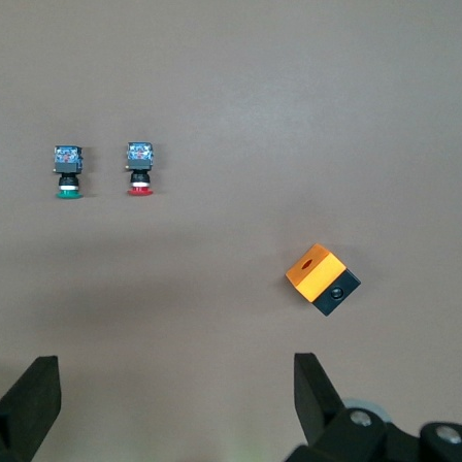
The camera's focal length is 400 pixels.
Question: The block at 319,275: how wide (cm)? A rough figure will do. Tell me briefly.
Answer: A grasp on the block at 319,275 requires a jaw opening of about 9 cm.

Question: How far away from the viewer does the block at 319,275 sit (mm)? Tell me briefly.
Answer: The estimated depth of the block at 319,275 from the camera is 571 mm.

